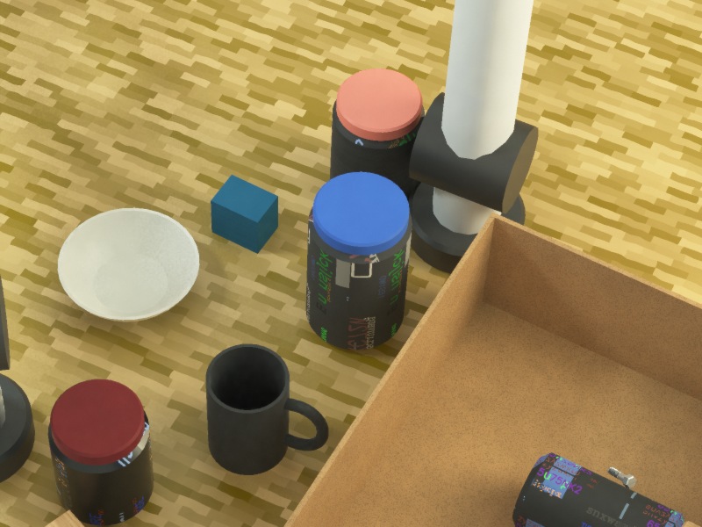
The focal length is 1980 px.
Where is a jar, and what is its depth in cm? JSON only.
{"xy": [357, 260], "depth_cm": 159.8}
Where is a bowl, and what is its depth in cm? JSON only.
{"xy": [128, 264], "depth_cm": 174.4}
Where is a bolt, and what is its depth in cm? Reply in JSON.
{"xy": [625, 479], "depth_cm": 156.4}
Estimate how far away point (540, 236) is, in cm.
163.1
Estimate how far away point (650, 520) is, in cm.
152.7
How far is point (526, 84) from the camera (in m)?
1.898
